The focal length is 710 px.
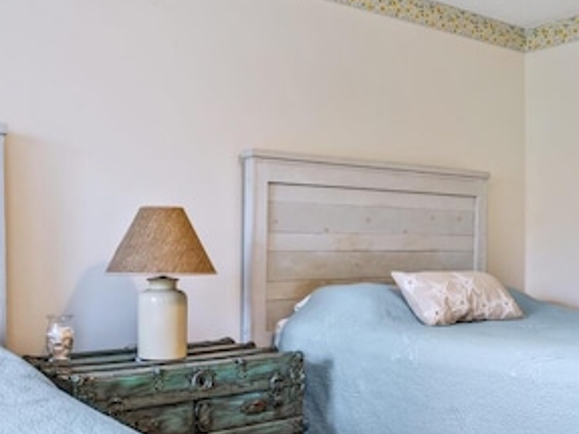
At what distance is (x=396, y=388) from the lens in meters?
2.49

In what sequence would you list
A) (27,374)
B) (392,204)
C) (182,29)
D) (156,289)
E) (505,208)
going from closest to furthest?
(27,374)
(156,289)
(182,29)
(392,204)
(505,208)

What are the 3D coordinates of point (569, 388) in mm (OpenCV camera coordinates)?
(795, 486, 1964)

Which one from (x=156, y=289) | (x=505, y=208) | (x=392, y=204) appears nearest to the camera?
(x=156, y=289)

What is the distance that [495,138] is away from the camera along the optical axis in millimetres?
4094

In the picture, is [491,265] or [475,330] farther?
[491,265]

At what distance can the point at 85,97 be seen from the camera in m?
2.73

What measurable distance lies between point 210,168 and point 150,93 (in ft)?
1.29

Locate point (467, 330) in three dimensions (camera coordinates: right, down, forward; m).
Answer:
(0.68, 0.43, 2.68)

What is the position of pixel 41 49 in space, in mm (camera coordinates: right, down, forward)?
(-897, -607, 2644)

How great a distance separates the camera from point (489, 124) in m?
4.07

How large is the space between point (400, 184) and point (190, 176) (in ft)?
3.64

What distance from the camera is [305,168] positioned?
10.6 feet

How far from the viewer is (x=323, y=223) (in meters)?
3.28

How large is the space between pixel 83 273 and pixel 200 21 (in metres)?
1.15

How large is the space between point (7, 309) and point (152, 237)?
579 mm

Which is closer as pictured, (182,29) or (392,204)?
(182,29)

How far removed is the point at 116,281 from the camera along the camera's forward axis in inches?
110

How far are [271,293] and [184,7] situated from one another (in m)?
1.26

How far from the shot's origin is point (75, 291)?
8.91 ft

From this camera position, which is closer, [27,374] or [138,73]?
[27,374]

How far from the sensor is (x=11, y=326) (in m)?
2.58

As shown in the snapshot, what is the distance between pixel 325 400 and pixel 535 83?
250cm
